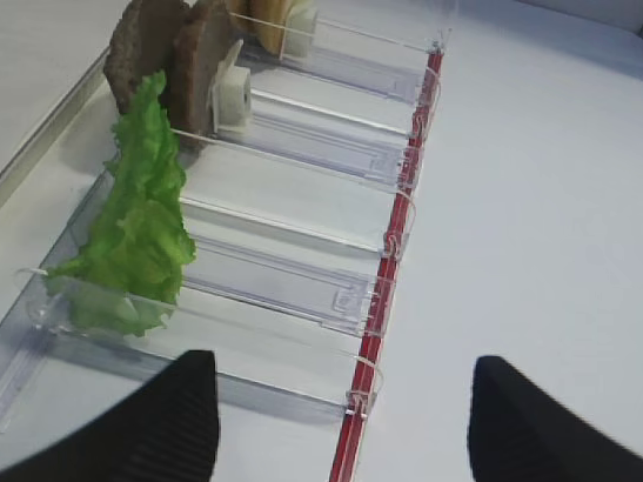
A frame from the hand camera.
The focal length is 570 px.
Q1. Given the gripper's current pointing direction, how far ahead of the fingertips is the red strip located at (377, 316)?
A1. 193 millimeters

Q2. Is the red strip located at (377, 316) left or right of the gripper, and by how much?
A2. right: 16 millimeters

